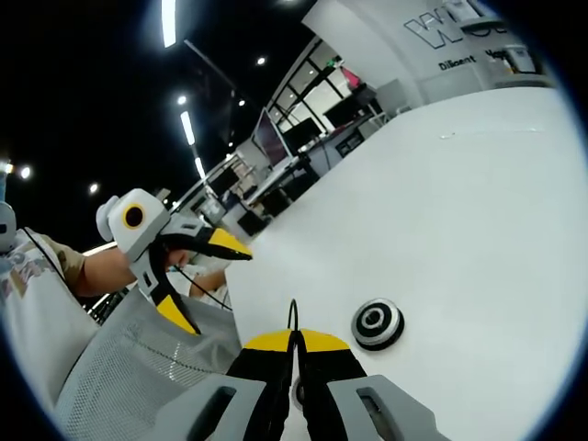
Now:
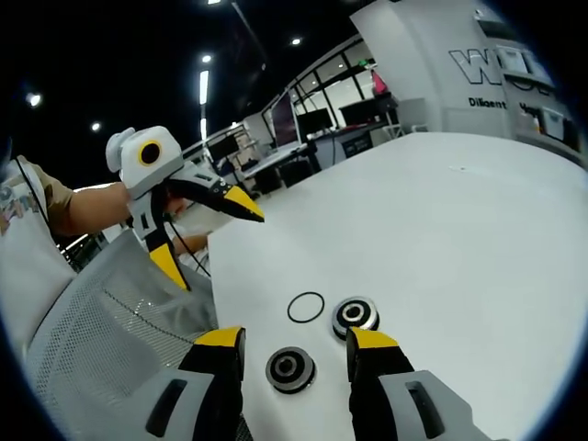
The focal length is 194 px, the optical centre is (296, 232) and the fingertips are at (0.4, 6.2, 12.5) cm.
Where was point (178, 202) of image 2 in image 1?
[178, 253]
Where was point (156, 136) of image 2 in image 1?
[135, 199]
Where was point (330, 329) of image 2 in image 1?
[353, 341]
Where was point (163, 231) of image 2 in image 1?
[166, 284]
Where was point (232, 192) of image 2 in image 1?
[216, 235]
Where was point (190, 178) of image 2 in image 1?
[178, 230]
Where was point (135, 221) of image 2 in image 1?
[139, 281]
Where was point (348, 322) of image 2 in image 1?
[369, 330]
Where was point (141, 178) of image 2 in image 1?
[134, 241]
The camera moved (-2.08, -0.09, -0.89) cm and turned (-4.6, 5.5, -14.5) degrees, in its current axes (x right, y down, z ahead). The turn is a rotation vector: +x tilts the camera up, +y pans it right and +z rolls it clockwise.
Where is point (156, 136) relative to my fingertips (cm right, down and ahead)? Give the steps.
Match in image 1: (135, 199)
Lens distortion: too large to triangulate
Estimated depth ≈ 14.8 cm
Right of the camera ≈ -14.9 cm
Down from the camera ≈ -10.3 cm
Offset = (right, down, depth) - fingertips = (-14.9, -10.3, 14.8) - (0.4, 6.2, 12.5) = (-15.3, -16.5, 2.3) cm
If I closed now, would that point be between the fingertips? no
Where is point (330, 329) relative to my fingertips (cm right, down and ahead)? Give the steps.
Match in image 1: (353, 341)
Lens distortion: large, but it has little effect on this depth
Without the rotation = (353, 341) rotated by (4.6, -5.5, 14.5) degrees = (306, 328)
Disparity in x = 306 - 330 = -24 px
Pixels from centre = 306 - 296 = 10 px
Depth = (focal length · move right - pixels from centre · move ahead) / disparity = (194 · (-2.08) - 10 · (-0.89)) / (-24) = (-403.52 - (-8.9)) / (-24) = -394.62 / (-24) = 16.4 cm
Right of the camera ≈ 3.2 cm
Down from the camera ≈ 9.0 cm
Offset = (right, down, depth) - fingertips = (3.2, 9.0, 16.4) - (0.4, 6.2, 12.5) = (2.8, 2.8, 3.9) cm
If I closed now, would that point be between the fingertips? no
